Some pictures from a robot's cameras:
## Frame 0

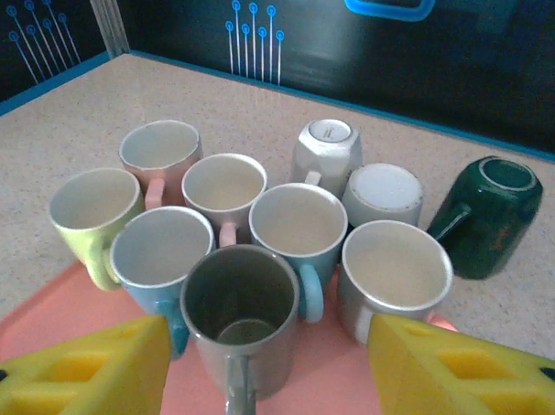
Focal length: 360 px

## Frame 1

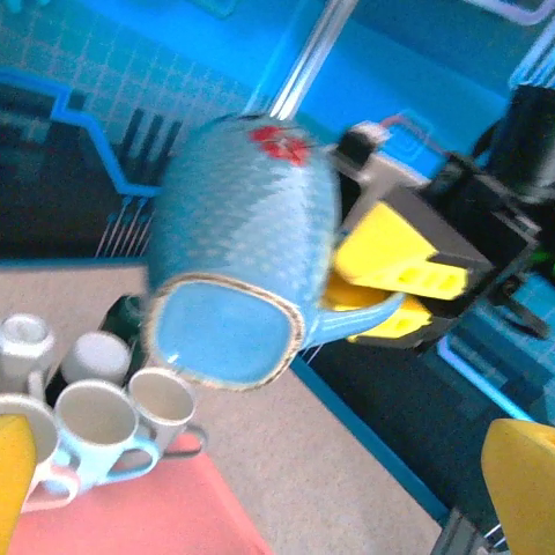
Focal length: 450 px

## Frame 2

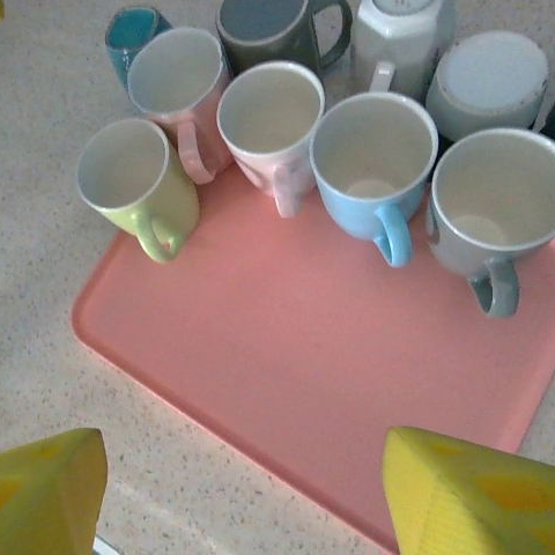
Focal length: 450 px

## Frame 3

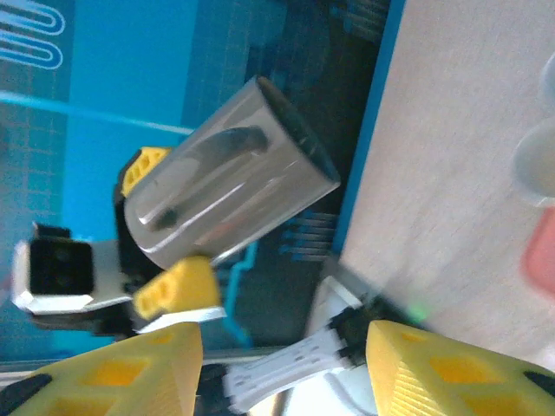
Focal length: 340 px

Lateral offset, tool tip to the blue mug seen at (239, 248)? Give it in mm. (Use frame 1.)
6 to the left
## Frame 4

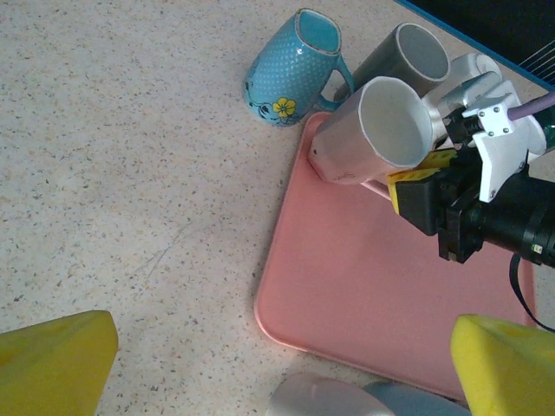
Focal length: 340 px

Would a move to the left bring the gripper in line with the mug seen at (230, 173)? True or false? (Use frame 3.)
true
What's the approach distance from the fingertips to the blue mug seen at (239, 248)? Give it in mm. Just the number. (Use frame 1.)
59
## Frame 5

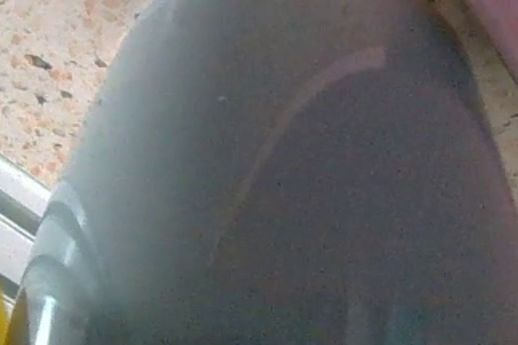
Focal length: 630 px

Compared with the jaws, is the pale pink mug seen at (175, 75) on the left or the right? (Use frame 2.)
left
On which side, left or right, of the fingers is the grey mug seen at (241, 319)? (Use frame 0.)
left
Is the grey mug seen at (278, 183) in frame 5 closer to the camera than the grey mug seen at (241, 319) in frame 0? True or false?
true
